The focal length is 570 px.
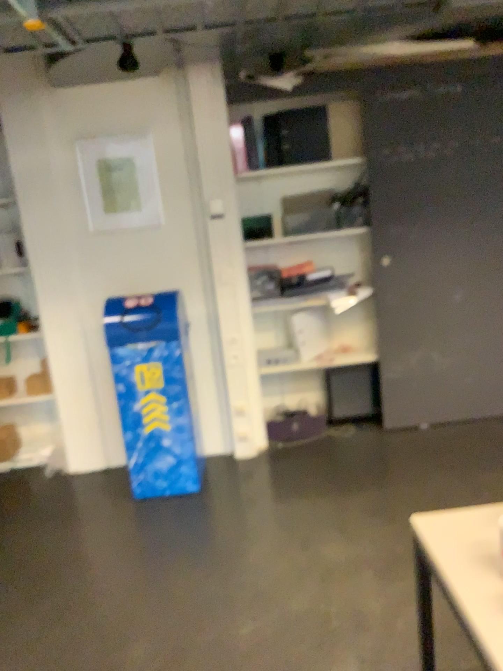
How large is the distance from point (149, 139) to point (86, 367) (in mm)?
1352

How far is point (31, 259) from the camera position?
10.7 ft

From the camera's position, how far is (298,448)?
3.49m

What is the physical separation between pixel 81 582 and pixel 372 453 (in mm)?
1722

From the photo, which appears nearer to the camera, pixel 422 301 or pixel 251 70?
pixel 251 70

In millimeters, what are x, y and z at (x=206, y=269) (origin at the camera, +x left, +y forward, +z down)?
(259, 3238, -361)

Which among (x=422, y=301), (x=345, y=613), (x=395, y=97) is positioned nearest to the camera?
(x=345, y=613)

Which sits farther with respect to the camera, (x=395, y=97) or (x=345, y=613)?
(x=395, y=97)

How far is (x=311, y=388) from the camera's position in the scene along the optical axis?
3.74m

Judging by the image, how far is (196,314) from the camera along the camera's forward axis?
333cm

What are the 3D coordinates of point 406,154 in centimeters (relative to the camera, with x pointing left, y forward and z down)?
(-87, 324, -102)

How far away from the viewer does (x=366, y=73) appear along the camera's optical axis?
314 centimetres

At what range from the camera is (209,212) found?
3143mm

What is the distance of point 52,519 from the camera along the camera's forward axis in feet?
9.66

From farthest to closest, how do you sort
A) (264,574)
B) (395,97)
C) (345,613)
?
(395,97) > (264,574) > (345,613)

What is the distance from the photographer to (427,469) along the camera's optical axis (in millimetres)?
3043

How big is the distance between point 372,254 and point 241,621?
2122 millimetres

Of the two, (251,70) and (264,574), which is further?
(251,70)

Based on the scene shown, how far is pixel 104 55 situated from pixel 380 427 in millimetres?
2617

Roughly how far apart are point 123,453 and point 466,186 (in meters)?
2.57

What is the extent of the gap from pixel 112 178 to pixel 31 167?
436 millimetres

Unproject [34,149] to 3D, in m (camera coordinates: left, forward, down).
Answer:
(1.19, 3.10, -1.00)

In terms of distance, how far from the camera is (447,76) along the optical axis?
3.15 metres
